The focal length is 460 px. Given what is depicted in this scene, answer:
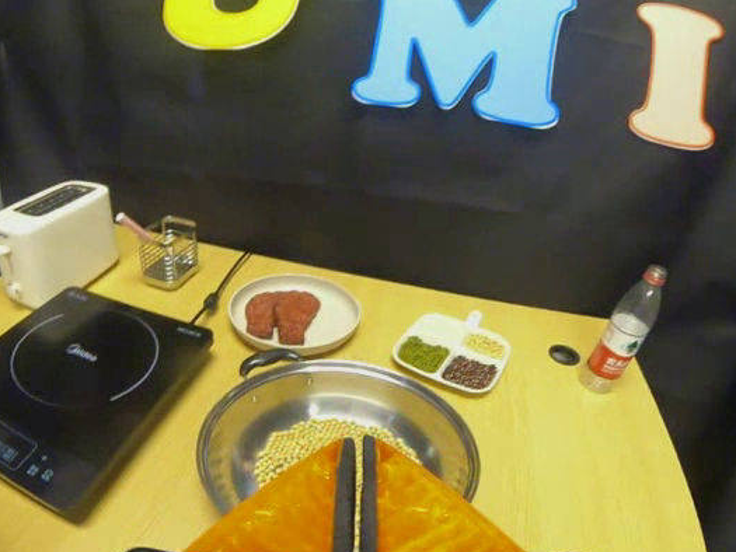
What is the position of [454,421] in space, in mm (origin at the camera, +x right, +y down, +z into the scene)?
(95, 181, 464)

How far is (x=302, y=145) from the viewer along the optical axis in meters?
0.79

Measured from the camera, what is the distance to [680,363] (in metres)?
0.79

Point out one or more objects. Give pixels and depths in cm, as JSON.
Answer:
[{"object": "cooktop", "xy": [66, 392], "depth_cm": 41.2}, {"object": "meat plate", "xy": [295, 313], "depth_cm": 70.0}, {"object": "bottle", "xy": [620, 346], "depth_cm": 56.5}, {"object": "pot", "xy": [337, 425], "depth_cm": 50.3}]

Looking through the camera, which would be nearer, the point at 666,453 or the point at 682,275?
the point at 666,453

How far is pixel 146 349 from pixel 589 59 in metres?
0.84

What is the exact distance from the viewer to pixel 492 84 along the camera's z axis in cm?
66.3

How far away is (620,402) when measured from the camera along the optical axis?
0.59 meters

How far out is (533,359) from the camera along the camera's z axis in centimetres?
68.9

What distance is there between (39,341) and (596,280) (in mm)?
937

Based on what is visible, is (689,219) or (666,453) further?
(689,219)

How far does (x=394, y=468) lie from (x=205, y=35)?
87.1 cm

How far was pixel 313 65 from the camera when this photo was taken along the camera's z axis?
27.78 inches

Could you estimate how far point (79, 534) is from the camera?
0.30 m

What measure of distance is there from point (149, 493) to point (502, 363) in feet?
1.71

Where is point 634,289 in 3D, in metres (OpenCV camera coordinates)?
(0.380, 0.026, 0.564)

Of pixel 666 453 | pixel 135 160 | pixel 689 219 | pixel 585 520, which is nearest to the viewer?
pixel 585 520

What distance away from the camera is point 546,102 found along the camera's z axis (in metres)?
0.66
